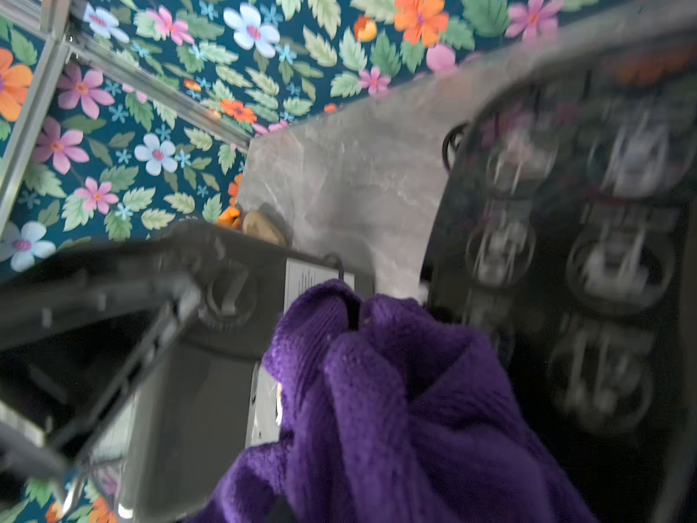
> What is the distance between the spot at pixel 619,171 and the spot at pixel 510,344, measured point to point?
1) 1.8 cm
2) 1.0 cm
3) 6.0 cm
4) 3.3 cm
3
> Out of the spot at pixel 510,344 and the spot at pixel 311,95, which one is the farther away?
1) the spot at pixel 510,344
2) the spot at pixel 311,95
2
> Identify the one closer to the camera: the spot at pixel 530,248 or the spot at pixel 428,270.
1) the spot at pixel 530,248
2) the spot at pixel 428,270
1
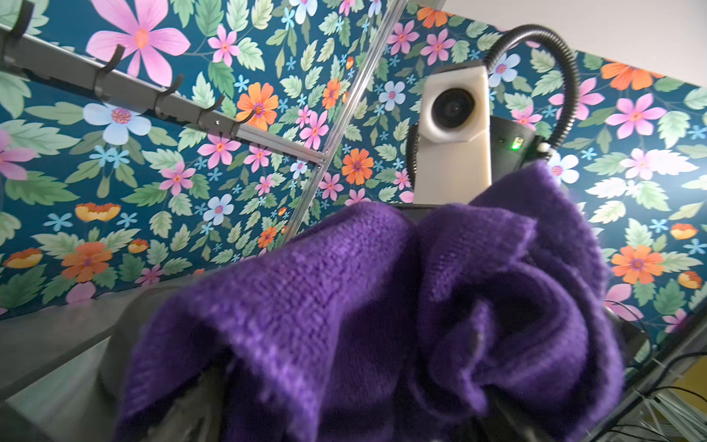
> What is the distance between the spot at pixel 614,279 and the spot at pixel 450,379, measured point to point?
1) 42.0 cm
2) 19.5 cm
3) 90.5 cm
3
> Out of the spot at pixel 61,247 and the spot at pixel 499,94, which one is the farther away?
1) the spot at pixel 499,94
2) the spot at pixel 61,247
1
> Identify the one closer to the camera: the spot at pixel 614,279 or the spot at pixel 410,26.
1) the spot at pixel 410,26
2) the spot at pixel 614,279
2
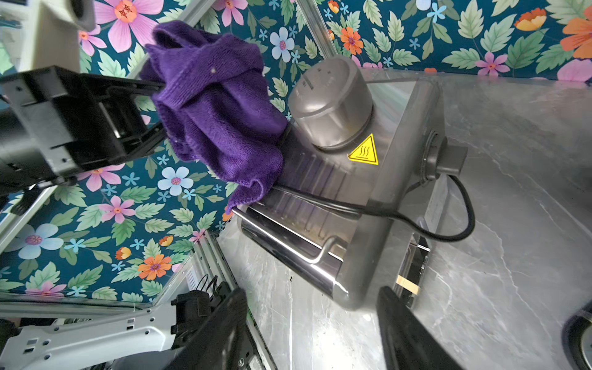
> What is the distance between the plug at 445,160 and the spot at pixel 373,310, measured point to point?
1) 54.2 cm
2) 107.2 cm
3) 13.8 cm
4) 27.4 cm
3
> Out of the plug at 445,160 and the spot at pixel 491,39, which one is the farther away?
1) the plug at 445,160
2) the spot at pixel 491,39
2
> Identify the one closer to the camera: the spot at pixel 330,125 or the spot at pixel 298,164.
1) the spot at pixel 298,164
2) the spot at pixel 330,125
2
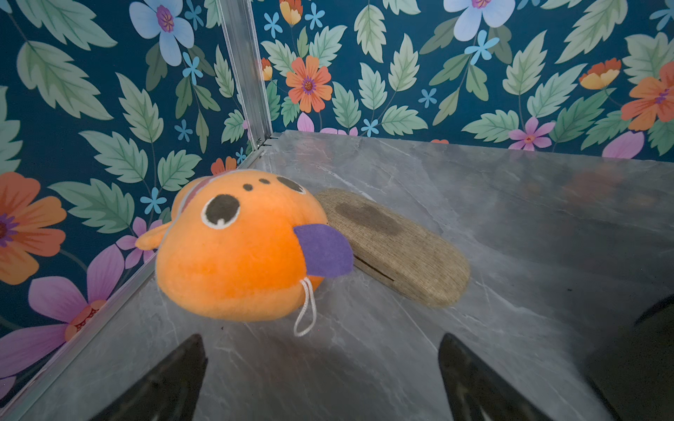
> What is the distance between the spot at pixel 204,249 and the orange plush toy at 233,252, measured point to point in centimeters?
1.7 cm
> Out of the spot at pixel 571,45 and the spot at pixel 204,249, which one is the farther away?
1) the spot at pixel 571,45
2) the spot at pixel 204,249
1
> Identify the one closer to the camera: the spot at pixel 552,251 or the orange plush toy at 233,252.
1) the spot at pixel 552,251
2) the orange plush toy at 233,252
2
